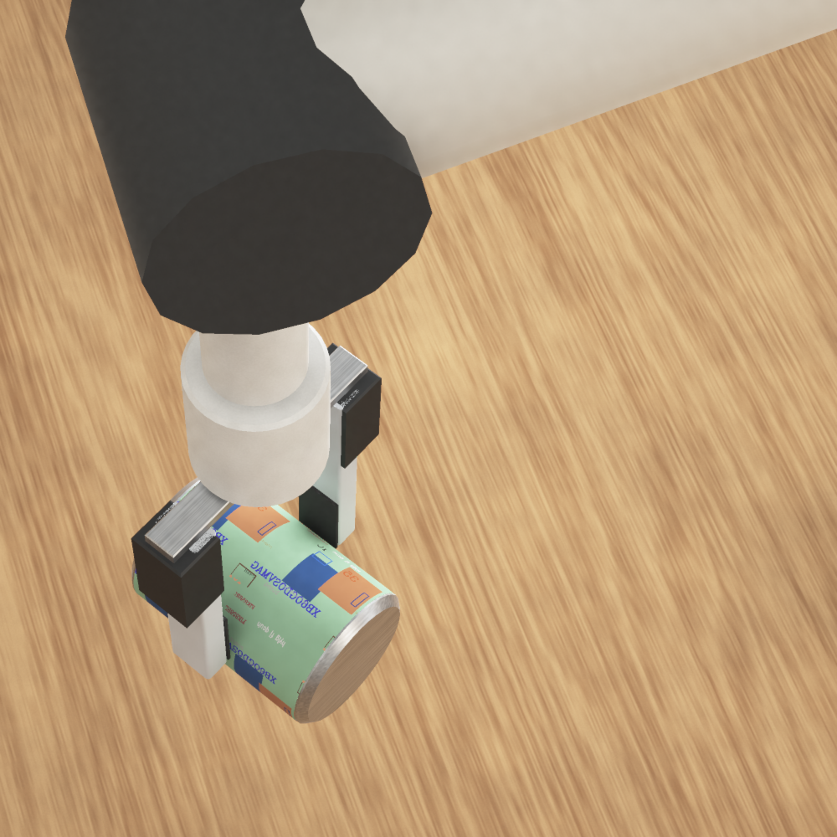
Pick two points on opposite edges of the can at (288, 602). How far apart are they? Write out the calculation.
Real size ≈ 7.3 cm
Edges: (235, 672), (331, 546)
Size in the image = sqrt((331 - 235)^2 + (672 - 546)^2) = 158 px
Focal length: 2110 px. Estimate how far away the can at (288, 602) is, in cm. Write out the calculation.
Distance = focal length * real size / size in the image = 2110 * 7.3 / 158 = 97.5 cm
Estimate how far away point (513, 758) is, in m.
1.27
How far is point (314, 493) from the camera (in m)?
0.97
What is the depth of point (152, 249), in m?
0.65
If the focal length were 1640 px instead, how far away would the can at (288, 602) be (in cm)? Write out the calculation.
Distance = focal length * real size / size in the image = 1640 * 7.3 / 158 = 75.8 cm
